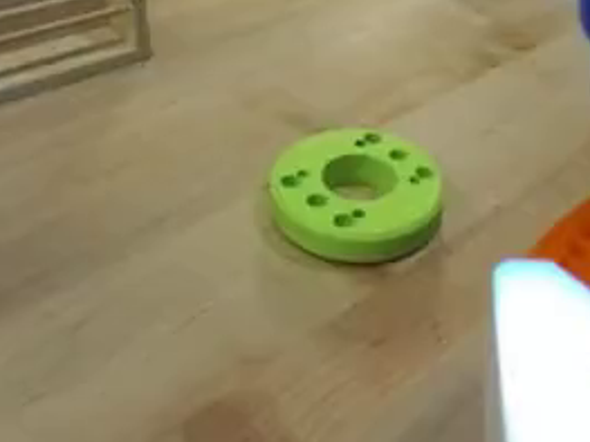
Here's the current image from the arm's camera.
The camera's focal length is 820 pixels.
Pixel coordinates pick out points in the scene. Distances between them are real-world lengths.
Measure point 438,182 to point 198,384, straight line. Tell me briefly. It's about 154mm.
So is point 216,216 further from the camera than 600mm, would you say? No
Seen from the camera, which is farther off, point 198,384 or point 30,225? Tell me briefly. Farther: point 30,225
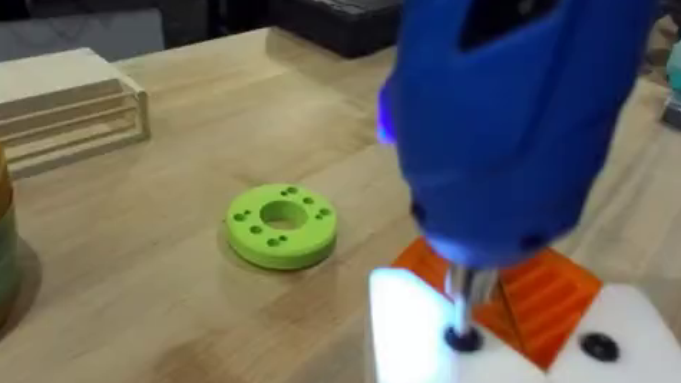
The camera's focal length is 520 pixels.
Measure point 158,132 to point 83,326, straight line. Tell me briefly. It's about 243mm.
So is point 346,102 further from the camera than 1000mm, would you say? No
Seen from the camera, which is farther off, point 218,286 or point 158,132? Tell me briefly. Farther: point 158,132
